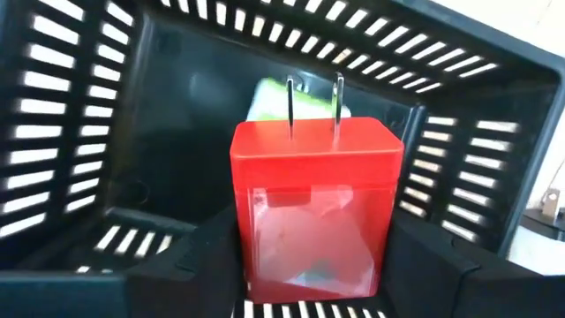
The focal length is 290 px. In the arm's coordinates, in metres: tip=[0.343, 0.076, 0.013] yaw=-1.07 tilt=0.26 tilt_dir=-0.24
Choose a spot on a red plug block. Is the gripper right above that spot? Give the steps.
Red plug block: at (315, 208)
Spot straight below the gripper: (311, 211)
Offset right in the image ≈ -0.006 m
Offset up in the image ≈ 0.011 m
Image right, in the arm's axes = (cos(yaw), sin(yaw)) = (cos(-1.07), sin(-1.07)) = (0.480, -0.877)
Image up, in the arm's axes = (-sin(yaw), cos(yaw)) = (0.877, 0.480)
Move = offset right · image right + offset up · image up = -0.006 · (0.480, -0.877) + 0.011 · (0.877, 0.480) = (0.007, 0.011) m
New position = tip + move = (0.343, 0.076) + (0.007, 0.011) = (0.350, 0.087) m
Distance to move = √(0.007² + 0.011²) = 0.013 m
Lined up (within 0.02 m)? 0.013 < 0.02, so yes
